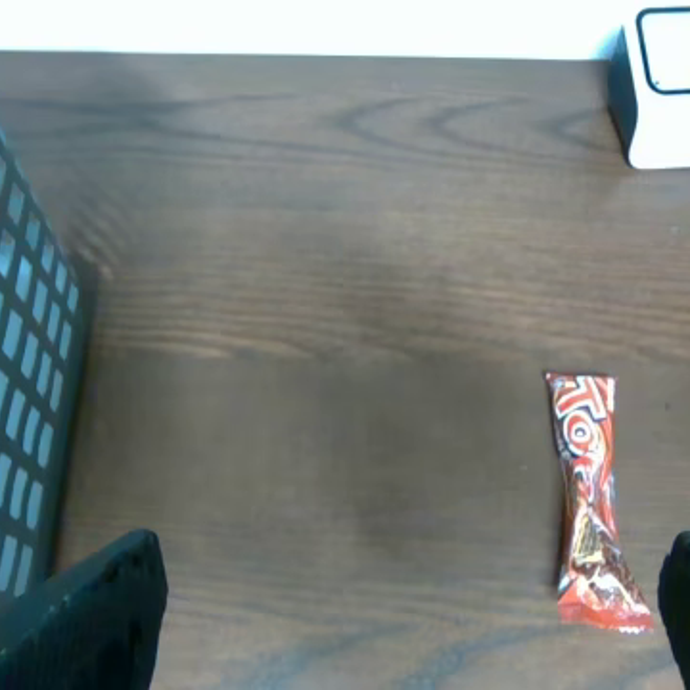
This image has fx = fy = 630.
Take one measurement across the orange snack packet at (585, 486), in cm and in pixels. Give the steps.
Real size: about 16.4 cm
Endpoints: (567, 375), (608, 626)
Size in pixels = sqrt((608 - 567)^2 + (626 - 375)^2) = 254 px
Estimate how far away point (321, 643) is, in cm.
37.1
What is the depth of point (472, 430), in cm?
43.7
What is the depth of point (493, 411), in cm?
44.4
